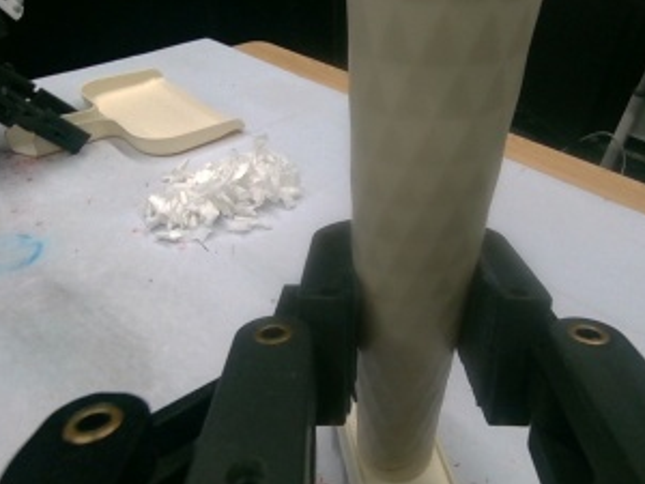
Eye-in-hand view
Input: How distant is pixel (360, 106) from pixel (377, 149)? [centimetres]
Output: 0.6 centimeters
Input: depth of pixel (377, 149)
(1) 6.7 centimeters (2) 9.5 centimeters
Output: (1) 6.7 centimeters
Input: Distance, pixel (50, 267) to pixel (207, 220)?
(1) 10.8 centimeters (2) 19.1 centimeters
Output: (1) 10.8 centimeters
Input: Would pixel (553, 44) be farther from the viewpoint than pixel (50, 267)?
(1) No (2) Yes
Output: (2) Yes
